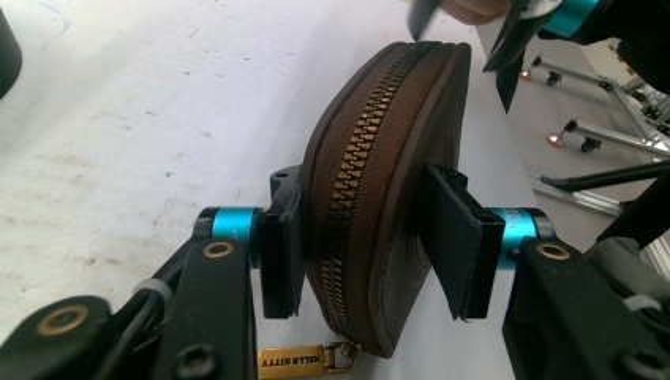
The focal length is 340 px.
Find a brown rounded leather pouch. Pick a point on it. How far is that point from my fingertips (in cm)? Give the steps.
Where the fingertips would meet: pixel (364, 212), depth ≈ 11.4 cm
Brown rounded leather pouch: pixel (387, 130), depth ≈ 8.7 cm
Forward = object depth - fingertip depth = 8.7 - 11.4 = -2.7 cm
Right of the fingertips ≈ 0.4 cm
Down from the fingertips ≈ -2.2 cm
Straight-line distance = √(forward² + right² + down²) = √((-2.7)² + 0.4² + (-2.2)²) = 3.5 cm
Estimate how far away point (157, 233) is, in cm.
13.9
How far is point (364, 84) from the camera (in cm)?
9.5
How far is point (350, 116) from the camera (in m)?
0.090
